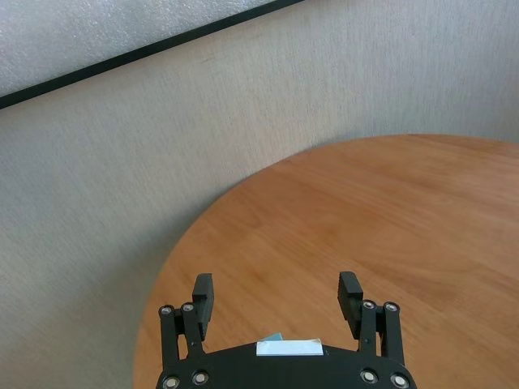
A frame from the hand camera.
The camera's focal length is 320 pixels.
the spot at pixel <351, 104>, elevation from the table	4.4 centimetres
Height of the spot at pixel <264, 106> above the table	10.7 centimetres
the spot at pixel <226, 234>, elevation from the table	0.0 centimetres
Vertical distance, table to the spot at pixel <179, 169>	6.8 centimetres
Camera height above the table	30.6 centimetres
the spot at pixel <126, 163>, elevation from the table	11.2 centimetres
